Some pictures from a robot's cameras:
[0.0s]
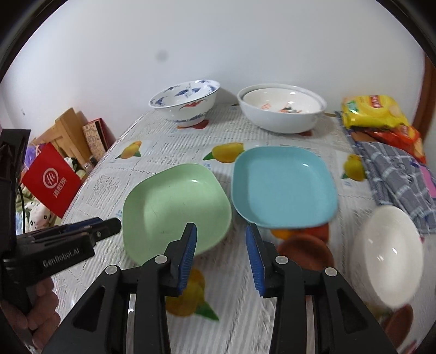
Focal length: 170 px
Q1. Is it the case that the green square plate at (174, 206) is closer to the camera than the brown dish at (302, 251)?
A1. no

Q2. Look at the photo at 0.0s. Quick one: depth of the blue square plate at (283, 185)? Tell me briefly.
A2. About 0.233 m.

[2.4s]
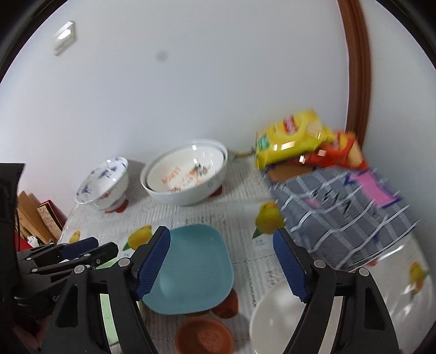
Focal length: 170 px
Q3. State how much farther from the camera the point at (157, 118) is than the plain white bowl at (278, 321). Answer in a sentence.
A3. The gap is 0.230 m.

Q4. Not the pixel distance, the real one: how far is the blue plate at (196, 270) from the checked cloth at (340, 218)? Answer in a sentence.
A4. It's about 0.240 m.

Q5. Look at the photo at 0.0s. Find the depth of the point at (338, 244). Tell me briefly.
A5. Somewhere near 0.168 m.

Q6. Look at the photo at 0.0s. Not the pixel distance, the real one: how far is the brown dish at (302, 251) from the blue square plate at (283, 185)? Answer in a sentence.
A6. The distance is about 0.104 m.

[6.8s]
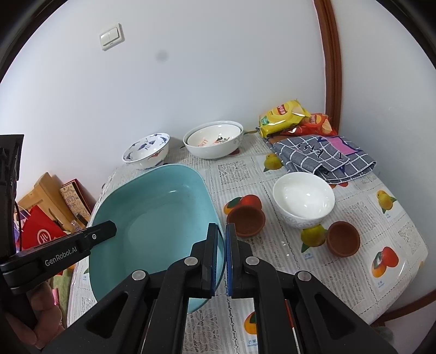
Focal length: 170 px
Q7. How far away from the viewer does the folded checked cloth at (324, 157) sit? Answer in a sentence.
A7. It's 0.392 m away.

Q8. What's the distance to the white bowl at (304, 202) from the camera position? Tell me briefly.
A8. 0.315 m or so.

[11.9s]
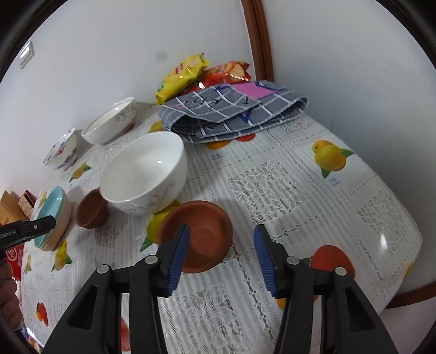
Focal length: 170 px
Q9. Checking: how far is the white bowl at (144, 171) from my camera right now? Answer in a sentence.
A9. Its depth is about 0.227 m.

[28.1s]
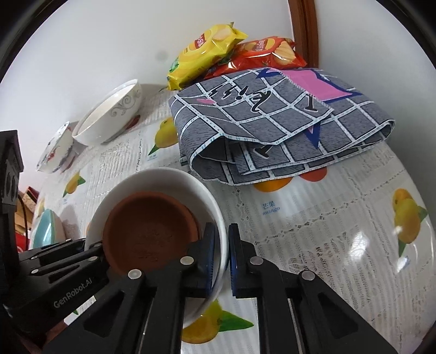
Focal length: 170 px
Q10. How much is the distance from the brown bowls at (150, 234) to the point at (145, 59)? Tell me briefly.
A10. Somewhere around 0.421 m.

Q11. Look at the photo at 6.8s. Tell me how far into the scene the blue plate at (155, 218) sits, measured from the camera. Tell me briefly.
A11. Somewhere near 0.160 m.

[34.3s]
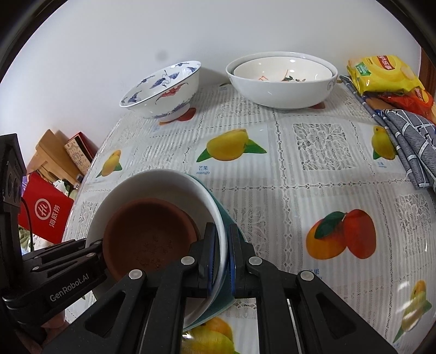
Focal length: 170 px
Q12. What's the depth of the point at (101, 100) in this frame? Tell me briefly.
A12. Close to 0.388 m.

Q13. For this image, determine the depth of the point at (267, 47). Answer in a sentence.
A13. I'd estimate 0.265 m.

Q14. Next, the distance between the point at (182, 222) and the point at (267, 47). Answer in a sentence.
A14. They're about 0.382 m apart.

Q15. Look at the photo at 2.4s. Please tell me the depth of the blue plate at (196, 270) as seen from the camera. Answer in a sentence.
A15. The blue plate at (196, 270) sits about 0.228 m away.

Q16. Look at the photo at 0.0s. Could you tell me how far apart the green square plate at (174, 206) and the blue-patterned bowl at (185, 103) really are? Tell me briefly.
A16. ~0.207 m

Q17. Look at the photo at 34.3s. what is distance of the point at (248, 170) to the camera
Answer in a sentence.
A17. I'd estimate 0.193 m.

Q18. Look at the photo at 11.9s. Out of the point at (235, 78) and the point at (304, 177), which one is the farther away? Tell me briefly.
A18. Probably the point at (235, 78).

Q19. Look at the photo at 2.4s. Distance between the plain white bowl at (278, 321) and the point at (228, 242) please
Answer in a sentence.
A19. I get 0.149 m.

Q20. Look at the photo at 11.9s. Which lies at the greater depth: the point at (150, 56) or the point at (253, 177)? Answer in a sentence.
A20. The point at (150, 56) is the farther one.

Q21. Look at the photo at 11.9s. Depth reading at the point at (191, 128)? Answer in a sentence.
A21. It's about 0.270 m away.

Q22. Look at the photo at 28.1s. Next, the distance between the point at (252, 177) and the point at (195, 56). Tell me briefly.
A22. About 0.260 m apart.

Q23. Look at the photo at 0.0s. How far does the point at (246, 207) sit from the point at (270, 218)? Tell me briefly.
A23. Somewhere around 0.034 m.

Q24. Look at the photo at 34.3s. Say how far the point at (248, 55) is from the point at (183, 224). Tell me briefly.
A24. About 0.346 m apart.

